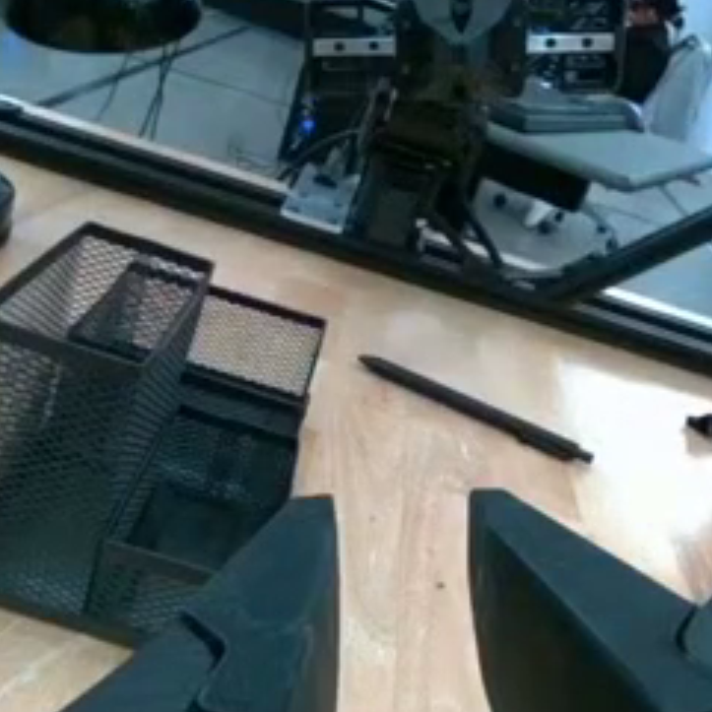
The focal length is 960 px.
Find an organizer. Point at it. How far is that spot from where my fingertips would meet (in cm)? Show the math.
Where the fingertips would meet: pixel (394, 523), depth ≈ 11.0 cm
Organizer: pixel (128, 453), depth ≈ 28.9 cm
Forward = object depth - fingertip depth = 28.9 - 11.0 = 17.9 cm
Right of the fingertips ≈ -6.3 cm
Down from the fingertips ≈ 1.0 cm
Distance = sqrt(forward^2 + right^2 + down^2) = sqrt(17.9^2 + (-6.3)^2 + 1.0^2) = 19.0 cm
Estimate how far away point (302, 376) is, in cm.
49.2
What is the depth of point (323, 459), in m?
0.465
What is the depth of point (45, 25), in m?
0.583
